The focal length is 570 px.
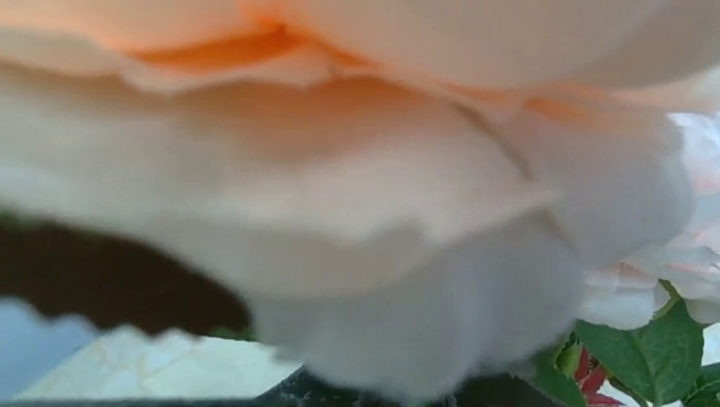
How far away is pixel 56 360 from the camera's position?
2.260ft

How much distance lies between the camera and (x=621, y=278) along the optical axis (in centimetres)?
9.8

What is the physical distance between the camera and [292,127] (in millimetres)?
58

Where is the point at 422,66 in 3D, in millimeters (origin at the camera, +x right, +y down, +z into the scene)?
(6, -13, 56)

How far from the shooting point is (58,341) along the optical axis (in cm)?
68.3

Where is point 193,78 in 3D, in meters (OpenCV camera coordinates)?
(-0.016, -0.012, 0.057)

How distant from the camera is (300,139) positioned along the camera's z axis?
0.190ft

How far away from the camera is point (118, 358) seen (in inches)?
24.14

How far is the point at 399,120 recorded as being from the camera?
58 mm

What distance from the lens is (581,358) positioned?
0.144 m

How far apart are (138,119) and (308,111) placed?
0.016 meters

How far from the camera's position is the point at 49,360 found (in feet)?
2.246

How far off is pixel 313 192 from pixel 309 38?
0.58 inches

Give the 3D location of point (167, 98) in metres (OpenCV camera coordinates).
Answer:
(-0.018, -0.010, 0.058)
